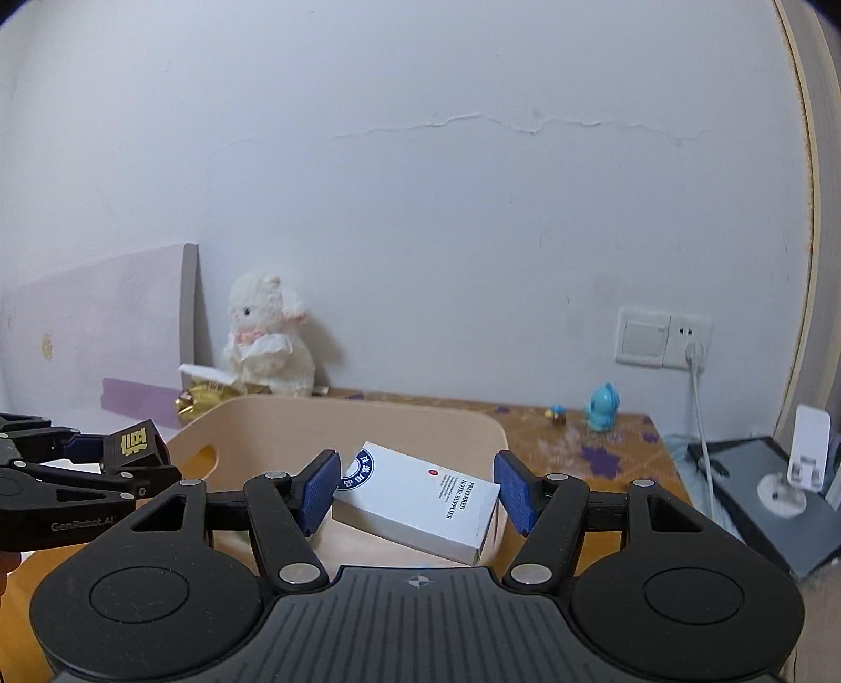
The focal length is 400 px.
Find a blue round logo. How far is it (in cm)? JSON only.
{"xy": [362, 469], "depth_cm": 13.3}
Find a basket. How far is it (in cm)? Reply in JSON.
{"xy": [274, 415], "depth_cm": 41.0}
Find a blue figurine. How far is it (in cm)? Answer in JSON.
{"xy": [602, 407], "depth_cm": 53.6}
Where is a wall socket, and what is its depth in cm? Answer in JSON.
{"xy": [665, 339], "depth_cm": 54.3}
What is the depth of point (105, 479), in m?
0.14
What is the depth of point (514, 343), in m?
0.61
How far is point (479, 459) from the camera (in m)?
0.37
